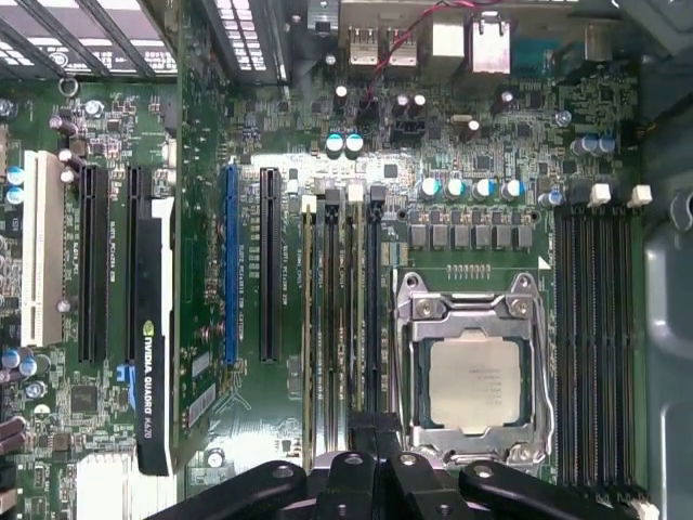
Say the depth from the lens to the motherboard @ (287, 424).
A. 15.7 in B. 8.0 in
B
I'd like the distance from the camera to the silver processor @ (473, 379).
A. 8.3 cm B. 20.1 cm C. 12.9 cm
B
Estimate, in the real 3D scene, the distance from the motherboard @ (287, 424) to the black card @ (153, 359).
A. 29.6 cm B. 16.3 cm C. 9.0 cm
C
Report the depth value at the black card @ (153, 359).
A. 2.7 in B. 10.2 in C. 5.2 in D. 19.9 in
C
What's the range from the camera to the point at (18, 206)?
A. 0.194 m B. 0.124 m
A
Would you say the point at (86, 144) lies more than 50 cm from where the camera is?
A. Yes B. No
B
